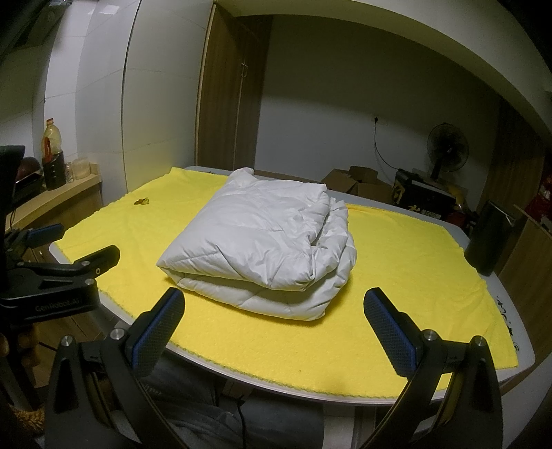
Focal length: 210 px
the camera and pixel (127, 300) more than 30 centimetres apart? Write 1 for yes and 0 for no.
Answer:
1
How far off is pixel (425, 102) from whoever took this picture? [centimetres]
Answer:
156.2 centimetres
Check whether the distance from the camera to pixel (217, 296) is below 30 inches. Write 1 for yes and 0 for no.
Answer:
1
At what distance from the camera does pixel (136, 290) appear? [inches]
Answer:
17.6 inches
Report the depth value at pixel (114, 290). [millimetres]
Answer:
431 millimetres
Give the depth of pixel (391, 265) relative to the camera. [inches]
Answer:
24.9 inches
